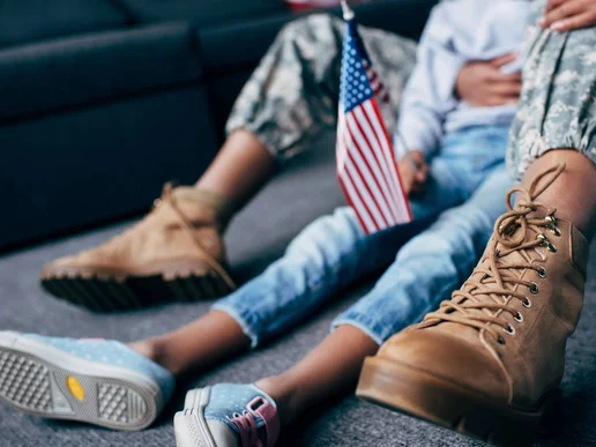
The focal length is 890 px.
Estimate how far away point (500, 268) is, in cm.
86.1
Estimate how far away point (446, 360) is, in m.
0.783
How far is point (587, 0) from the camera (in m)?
0.978
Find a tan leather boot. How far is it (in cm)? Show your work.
Pixel: (493, 334)
Opposite edges: (433, 422), (563, 168)
Size in pixels = √((563 − 433)² + (422 − 168)²) = 285 px
True size ≈ 26.1 cm
Depth = focal length × true size ÷ size in pixels = 890 × 26.1 ÷ 285 = 81.5 cm
